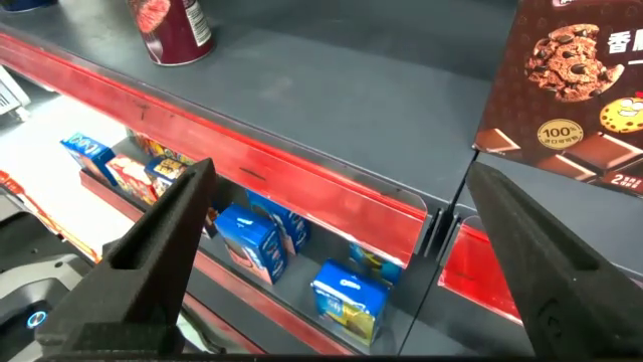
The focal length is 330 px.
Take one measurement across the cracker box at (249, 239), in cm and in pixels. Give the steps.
Physical size ≈ 14.7 cm
Edges: (216, 219), (286, 262)
Apparent size = sqrt((286 - 216)^2 + (262 - 219)^2) = 82 px
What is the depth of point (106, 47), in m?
0.363
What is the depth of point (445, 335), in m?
0.510
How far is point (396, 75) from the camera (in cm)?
28.1
